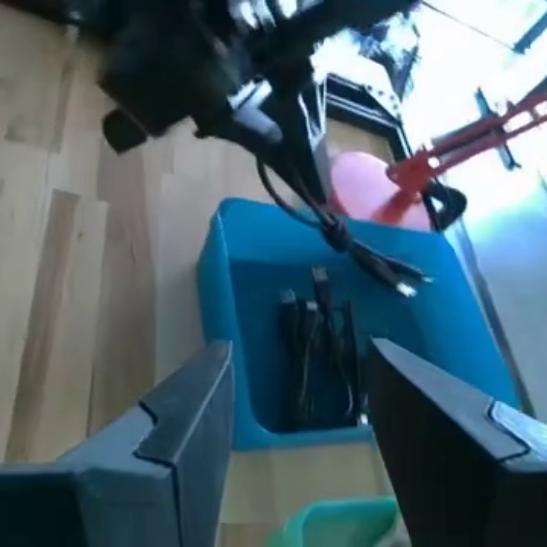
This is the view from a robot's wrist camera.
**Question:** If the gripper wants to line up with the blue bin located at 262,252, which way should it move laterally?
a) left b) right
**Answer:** a

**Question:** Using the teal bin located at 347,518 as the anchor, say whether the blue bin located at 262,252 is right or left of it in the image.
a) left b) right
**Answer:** a

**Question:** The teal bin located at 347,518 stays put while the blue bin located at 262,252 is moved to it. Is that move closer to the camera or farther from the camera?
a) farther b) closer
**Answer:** b

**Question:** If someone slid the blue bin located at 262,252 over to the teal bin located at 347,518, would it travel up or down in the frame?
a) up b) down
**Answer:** b

